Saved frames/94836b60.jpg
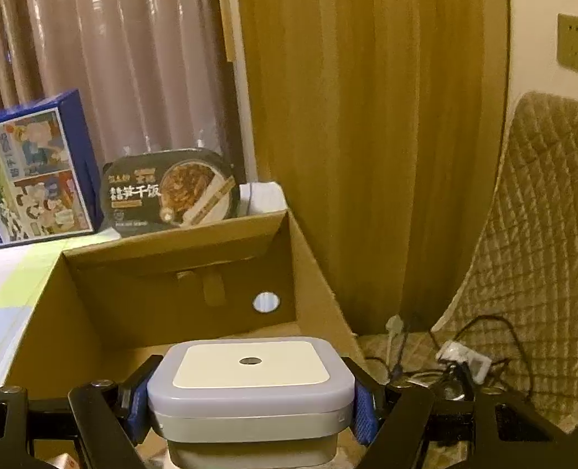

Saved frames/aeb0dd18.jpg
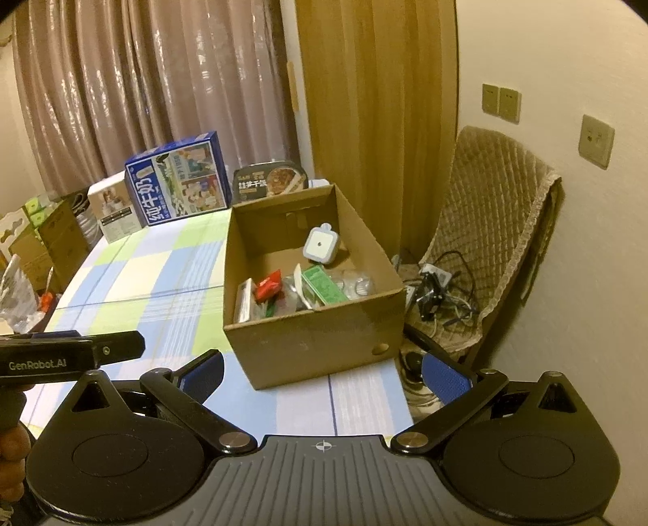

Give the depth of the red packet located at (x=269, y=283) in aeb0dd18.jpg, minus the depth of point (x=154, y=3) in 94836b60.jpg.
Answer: -79.1 cm
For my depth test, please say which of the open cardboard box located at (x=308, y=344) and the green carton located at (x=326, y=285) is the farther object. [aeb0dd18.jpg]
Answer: the green carton
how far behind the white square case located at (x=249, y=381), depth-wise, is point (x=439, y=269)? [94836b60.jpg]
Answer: about 80.3 cm
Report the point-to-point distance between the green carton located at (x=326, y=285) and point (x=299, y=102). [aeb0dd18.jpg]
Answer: about 90.9 cm
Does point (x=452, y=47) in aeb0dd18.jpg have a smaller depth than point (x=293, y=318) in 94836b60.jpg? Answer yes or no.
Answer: no
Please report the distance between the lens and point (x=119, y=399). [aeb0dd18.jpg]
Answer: about 6.1 cm
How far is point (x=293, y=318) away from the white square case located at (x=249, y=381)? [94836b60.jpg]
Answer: about 32.5 cm
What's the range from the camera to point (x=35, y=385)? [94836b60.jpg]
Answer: about 23.4 cm
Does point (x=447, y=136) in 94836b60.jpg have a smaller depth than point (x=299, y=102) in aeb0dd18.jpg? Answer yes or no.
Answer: yes
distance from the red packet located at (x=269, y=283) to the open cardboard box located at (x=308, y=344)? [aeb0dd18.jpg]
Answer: about 11.6 cm
